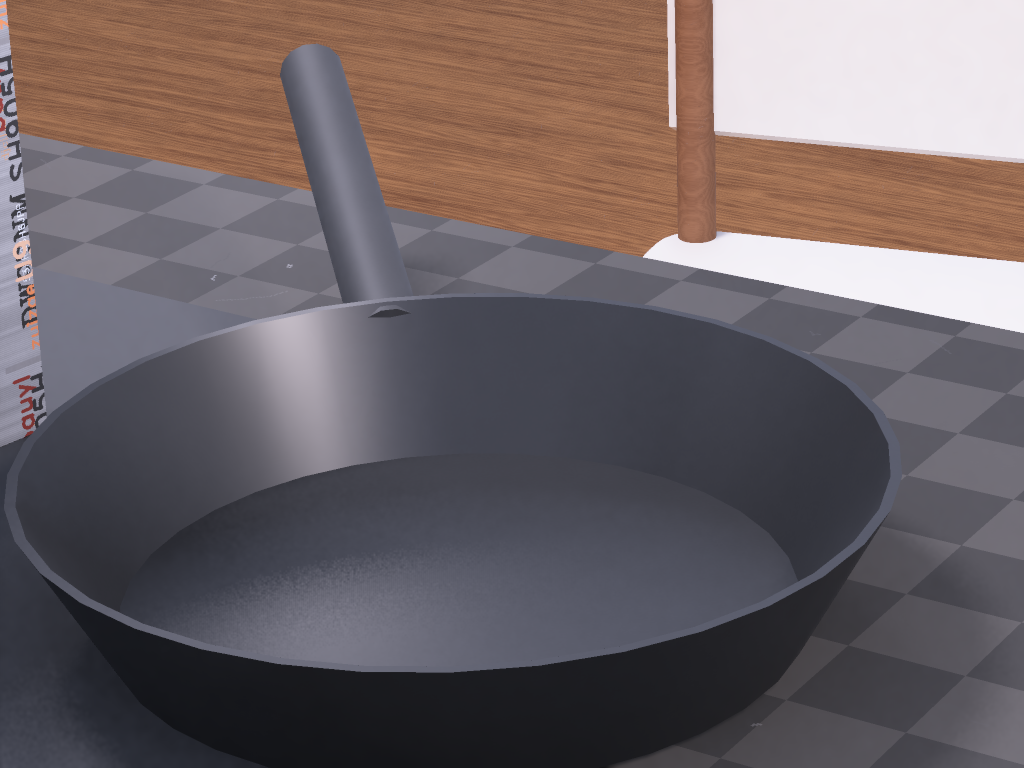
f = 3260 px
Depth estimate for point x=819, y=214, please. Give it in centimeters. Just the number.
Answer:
372.1
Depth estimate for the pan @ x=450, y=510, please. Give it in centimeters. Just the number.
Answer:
94.3
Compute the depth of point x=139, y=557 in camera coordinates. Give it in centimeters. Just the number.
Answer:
91.7
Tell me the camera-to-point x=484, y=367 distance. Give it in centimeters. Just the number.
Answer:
98.1
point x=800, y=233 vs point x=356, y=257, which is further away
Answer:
point x=800, y=233
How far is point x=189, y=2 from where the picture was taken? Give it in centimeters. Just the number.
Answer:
457.9
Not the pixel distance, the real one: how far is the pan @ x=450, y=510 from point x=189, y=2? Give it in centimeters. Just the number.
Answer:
370.7
